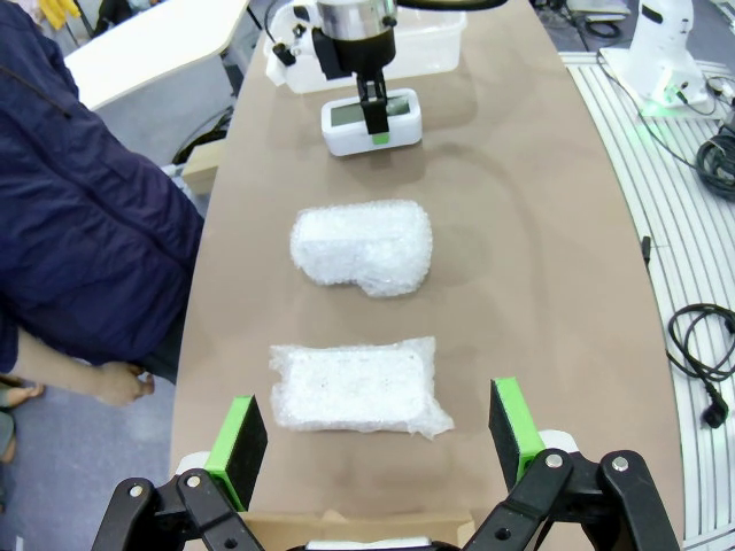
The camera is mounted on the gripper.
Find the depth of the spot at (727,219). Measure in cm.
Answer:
56.3
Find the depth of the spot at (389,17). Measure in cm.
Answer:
38.9
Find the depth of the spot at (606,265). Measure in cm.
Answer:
44.8
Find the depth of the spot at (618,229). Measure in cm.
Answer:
46.4
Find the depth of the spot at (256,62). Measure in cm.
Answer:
76.0
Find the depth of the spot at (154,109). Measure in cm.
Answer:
239.4
